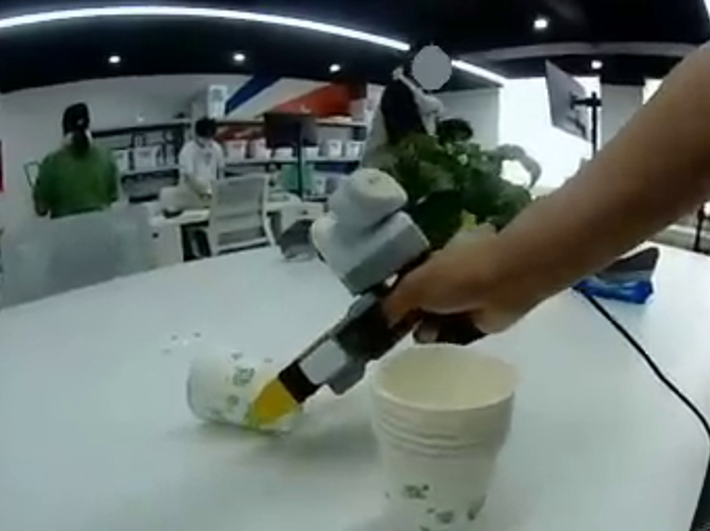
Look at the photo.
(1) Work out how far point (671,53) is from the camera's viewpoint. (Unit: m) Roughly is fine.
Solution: 3.57 meters
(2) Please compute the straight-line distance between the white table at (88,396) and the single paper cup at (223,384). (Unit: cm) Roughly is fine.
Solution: 22 centimeters
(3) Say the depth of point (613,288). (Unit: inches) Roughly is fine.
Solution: 29 inches
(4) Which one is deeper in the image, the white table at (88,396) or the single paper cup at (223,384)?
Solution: the white table
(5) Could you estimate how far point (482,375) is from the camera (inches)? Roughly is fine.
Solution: 9 inches
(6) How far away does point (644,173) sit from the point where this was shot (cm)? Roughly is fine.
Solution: 23 centimeters
